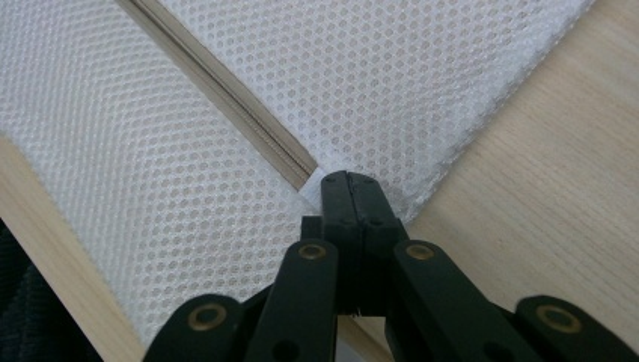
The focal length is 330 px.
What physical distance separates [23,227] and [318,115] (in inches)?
5.27

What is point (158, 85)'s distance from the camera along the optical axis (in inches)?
5.21

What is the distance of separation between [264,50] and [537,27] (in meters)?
0.093

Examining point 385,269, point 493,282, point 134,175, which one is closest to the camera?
point 385,269

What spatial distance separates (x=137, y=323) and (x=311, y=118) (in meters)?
0.100

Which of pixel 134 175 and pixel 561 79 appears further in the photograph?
pixel 134 175

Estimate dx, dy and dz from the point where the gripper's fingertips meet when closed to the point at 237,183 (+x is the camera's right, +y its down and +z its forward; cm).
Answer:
(-3.9, -0.6, 0.7)

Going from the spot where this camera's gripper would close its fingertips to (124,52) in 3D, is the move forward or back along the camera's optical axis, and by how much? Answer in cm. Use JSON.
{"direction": "forward", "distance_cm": 2.6}

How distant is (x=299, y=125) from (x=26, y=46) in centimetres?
13.8

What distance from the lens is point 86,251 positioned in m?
0.130

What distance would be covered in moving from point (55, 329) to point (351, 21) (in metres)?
0.177

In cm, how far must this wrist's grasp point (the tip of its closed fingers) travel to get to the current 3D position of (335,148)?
1.8

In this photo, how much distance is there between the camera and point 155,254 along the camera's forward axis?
0.123 meters

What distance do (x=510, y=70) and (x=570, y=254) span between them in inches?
2.37

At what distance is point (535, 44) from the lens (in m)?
0.105

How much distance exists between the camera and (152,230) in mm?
124

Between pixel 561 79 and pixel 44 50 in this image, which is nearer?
pixel 561 79

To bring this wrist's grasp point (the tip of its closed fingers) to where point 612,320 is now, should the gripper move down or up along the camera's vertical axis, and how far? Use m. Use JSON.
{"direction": "down", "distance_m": 0.034}

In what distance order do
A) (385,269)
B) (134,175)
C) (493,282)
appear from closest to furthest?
1. (385,269)
2. (493,282)
3. (134,175)

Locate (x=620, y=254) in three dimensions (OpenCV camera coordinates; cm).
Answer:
(8.9, 2.2, 9.6)

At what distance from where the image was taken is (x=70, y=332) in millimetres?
140

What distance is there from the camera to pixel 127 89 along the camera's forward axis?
135 millimetres

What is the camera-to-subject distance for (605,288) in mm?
96

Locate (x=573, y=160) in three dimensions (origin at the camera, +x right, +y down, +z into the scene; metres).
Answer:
(0.079, -0.006, 0.101)

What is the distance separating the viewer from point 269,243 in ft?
0.357

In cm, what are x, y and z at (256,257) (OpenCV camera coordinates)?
(-2.0, 2.5, 10.7)
